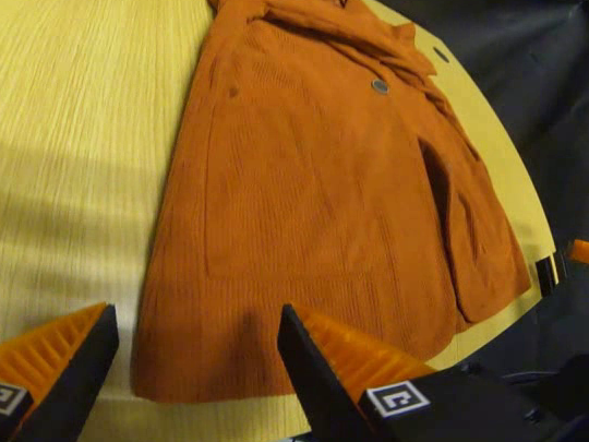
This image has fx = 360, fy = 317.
Behind the surface at <280, 420>, at a greater camera distance, sits the rust button-front shirt at <317, 189>, by 7 centimetres.
The photo places the surface at <135, 402> at a depth of 12 centimetres.
Measured from the camera, the farther of the surface at <170, 405> and the surface at <15, 317> is the surface at <170, 405>.
The Euclidean distance from the rust button-front shirt at <317, 189> to the surface at <15, 317> measures 19 centimetres.
Measured in 3D, the distance from the surface at <135, 402> to the surface at <280, 420> is 8 centimetres.
The depth gap between the surface at <140, 417> and the farther surface at <68, 13> is 5 centimetres.
The Euclidean distance from the surface at <68, 13> to the surface at <170, 405> measures 30 centimetres.
The surface at <368, 223> appears at a camera distance of 24 centimetres.
